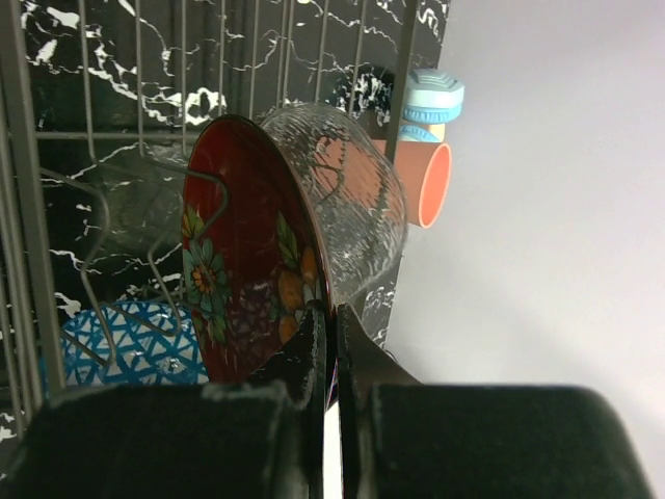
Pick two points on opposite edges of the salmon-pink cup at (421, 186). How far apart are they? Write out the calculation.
Real size ~ 8.1 cm
Edges: (420, 225), (423, 142)
Apparent size = sqrt((423 - 420)**2 + (225 - 142)**2) = 83 px
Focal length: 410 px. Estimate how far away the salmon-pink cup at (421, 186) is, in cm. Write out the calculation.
Distance from the camera = focal length * real size / apparent size = 410 * 8.1 / 83 = 40.0 cm
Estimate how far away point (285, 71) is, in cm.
35.7
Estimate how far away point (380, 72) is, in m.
0.519
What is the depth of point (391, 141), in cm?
33.1
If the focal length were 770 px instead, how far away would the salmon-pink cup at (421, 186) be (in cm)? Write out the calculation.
Distance from the camera = focal length * real size / apparent size = 770 * 8.1 / 83 = 75.1 cm
